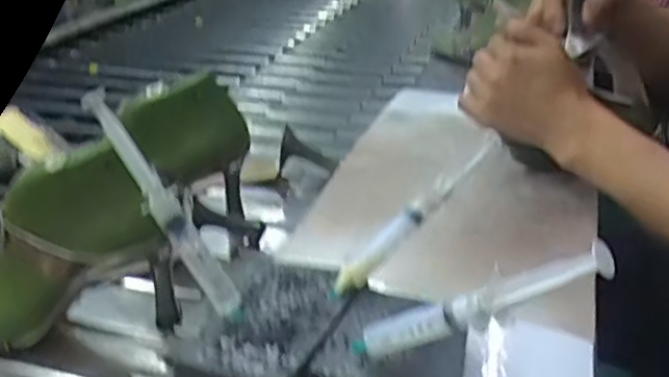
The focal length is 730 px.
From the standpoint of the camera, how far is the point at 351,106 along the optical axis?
1106 millimetres

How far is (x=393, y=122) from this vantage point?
88.4 centimetres

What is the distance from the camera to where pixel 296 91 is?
1.190m

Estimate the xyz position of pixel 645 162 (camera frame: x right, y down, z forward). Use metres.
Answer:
(0.256, -0.021, 0.600)

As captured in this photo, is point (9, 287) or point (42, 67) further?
point (42, 67)

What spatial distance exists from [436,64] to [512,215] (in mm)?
586

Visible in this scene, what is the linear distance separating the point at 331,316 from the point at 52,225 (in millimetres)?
226

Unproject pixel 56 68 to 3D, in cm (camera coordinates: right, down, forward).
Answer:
(-51.9, -22.4, 136.5)

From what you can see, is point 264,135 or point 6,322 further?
point 264,135

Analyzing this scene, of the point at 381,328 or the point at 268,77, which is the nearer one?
the point at 381,328

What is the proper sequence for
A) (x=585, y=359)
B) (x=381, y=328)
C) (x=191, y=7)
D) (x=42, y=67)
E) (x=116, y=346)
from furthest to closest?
(x=191, y=7) → (x=42, y=67) → (x=116, y=346) → (x=585, y=359) → (x=381, y=328)

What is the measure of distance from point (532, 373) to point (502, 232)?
0.637 ft

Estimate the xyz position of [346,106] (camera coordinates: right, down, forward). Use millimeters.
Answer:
(19, -124, 1106)

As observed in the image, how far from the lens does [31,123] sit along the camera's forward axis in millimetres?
873

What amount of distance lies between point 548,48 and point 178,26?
1.175m

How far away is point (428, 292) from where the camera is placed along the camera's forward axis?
24.66 inches

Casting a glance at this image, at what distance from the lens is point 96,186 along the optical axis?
521mm

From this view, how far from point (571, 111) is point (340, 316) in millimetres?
295

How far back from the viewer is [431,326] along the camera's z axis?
1.275 ft

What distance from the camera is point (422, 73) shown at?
121.0 centimetres

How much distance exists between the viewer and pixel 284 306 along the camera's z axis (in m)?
0.485

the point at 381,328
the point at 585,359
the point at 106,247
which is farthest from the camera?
the point at 106,247

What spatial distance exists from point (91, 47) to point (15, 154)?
25.77 inches
